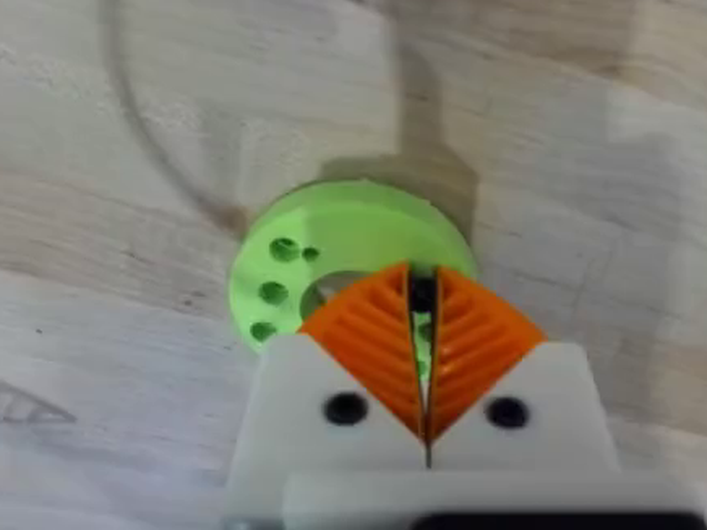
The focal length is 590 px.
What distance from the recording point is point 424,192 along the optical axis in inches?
8.07

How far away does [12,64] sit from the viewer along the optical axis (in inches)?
7.60

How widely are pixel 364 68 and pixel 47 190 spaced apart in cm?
12.0

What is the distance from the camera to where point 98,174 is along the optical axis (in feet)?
0.699

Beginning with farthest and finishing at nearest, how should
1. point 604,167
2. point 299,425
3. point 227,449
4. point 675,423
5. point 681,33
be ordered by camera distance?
point 227,449, point 675,423, point 604,167, point 681,33, point 299,425

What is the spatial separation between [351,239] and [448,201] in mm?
38

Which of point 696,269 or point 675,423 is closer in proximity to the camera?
point 696,269

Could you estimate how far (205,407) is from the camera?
0.279m

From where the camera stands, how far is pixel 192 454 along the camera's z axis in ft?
0.987

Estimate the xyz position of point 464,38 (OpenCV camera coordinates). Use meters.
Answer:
(0.033, -0.068, 0.174)

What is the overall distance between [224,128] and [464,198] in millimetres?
84

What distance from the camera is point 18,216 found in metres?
0.226

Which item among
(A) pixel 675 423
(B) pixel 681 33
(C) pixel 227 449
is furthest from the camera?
(C) pixel 227 449

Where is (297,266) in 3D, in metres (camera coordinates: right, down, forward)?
(-0.019, 0.000, 0.204)

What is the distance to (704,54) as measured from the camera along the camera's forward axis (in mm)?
169

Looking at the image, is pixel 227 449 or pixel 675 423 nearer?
pixel 675 423

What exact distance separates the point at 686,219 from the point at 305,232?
134mm

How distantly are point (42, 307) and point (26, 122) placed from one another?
0.081 metres

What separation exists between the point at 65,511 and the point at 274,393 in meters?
0.255

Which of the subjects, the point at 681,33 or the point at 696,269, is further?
the point at 696,269

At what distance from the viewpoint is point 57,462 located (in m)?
0.312

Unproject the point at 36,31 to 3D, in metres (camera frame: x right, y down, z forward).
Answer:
(-0.094, -0.070, 0.186)

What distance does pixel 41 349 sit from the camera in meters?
0.265
